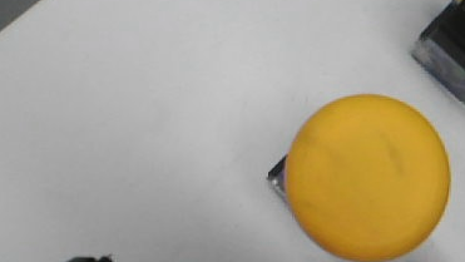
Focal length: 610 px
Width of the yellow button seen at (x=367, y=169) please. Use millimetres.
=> About 38 millimetres
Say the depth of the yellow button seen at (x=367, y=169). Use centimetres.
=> About 13.8 centimetres
